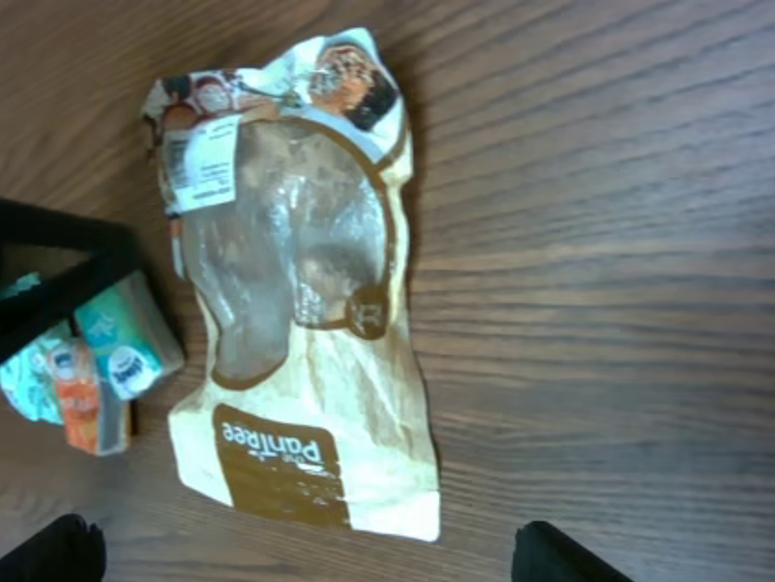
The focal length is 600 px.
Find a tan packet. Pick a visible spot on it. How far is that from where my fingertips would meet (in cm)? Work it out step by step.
Where the fingertips would meet: at (318, 550), depth ≈ 9.5 cm
Tan packet: at (281, 137), depth ≈ 25.2 cm
Forward = object depth - fingertip depth = 25.2 - 9.5 = 15.7 cm
Right of the fingertips ≈ -1.6 cm
Down from the fingertips ≈ -11.6 cm
Distance = √(forward² + right² + down²) = √(15.7² + (-1.6)² + (-11.6)²) = 19.6 cm
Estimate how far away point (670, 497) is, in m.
0.215
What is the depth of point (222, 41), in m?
0.303
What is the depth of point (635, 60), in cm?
19.8
